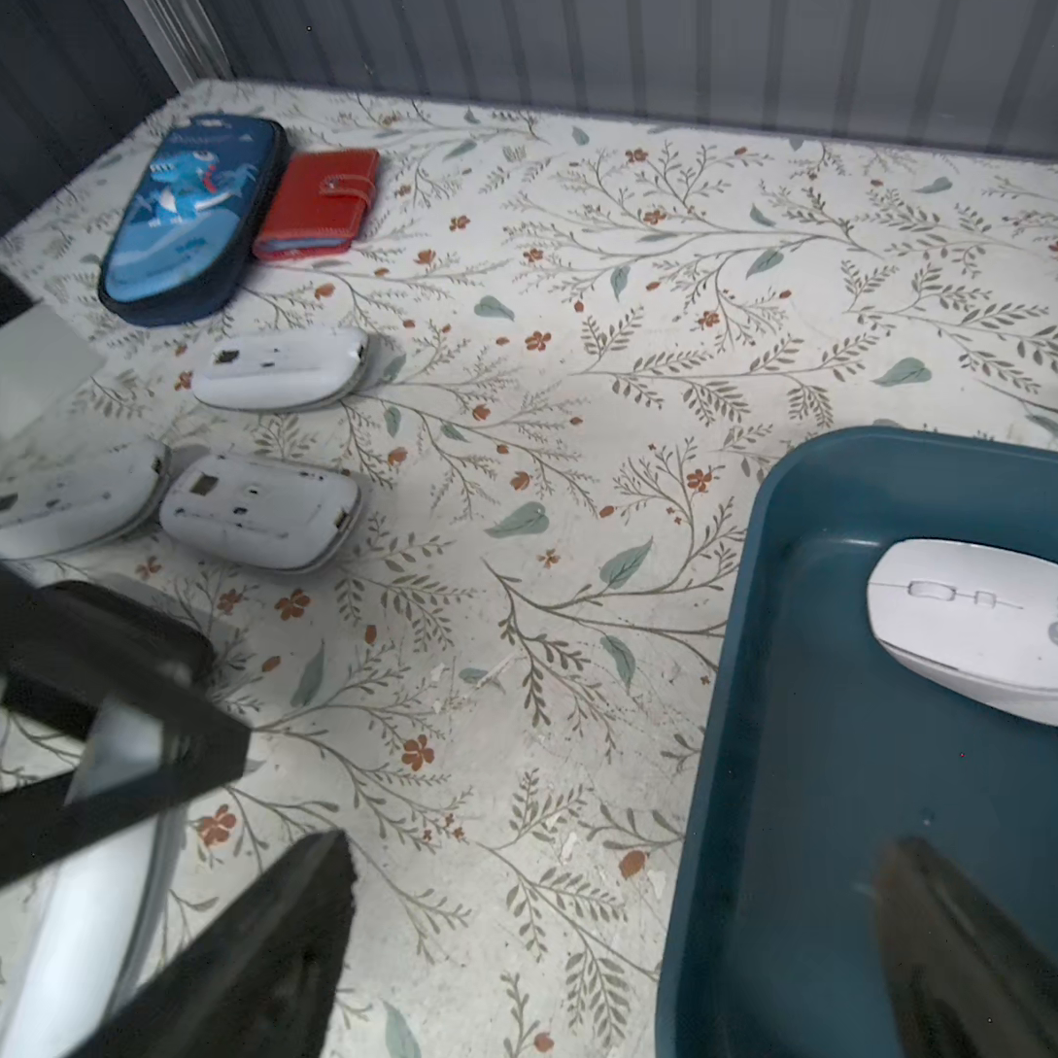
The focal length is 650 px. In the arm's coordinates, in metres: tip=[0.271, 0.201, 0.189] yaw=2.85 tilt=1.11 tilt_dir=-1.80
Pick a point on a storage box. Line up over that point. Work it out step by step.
Storage box: at (977, 834)
Where the gripper would land: (667, 941)
Offset right in the picture ≈ 0.111 m
Offset up in the picture ≈ 0.037 m
Picture right, in the arm's axes = (cos(yaw), sin(yaw)) = (cos(2.85), sin(2.85)) = (-0.958, 0.287)
Picture up, in the arm's axes = (-sin(yaw), cos(yaw)) = (-0.287, -0.958)
Move = offset right × picture right + offset up × picture up = 0.111 × (-0.958, 0.287) + 0.037 × (-0.287, -0.958) = (-0.117, -0.004) m
Goal = tip + move = (0.271, 0.201) + (-0.117, -0.004) = (0.154, 0.197) m
Length of the move = √((-0.117)² + (-0.004)²) = 0.117 m
Lined up before moving (within 0.02 m)? 0.117 ≥ 0.02, so no
